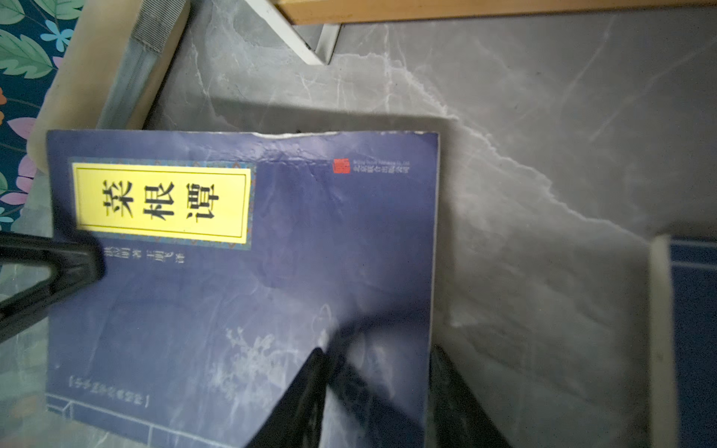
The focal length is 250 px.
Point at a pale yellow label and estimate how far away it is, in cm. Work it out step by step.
Pixel: (188, 202)
Edge pixels: (159, 236), (161, 165)
Span in pixels = √((161 - 159)² + (236 - 165)²) = 71 px
Real span ≈ 3.2 cm
Distance = focal length · real span / span in pixels = 250 · 3.2 / 71 = 11.3 cm
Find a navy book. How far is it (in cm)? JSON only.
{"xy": [267, 240], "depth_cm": 10.7}
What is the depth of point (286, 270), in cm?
10.4
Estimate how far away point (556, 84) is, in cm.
9.6
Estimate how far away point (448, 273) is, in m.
0.101
